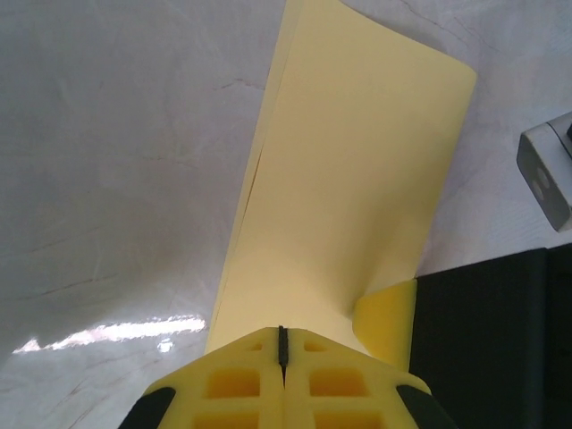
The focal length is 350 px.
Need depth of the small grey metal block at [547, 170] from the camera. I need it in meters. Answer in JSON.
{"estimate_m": 0.146}
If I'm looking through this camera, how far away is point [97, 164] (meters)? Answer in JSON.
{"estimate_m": 0.085}
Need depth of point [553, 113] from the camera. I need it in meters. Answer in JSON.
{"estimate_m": 0.278}
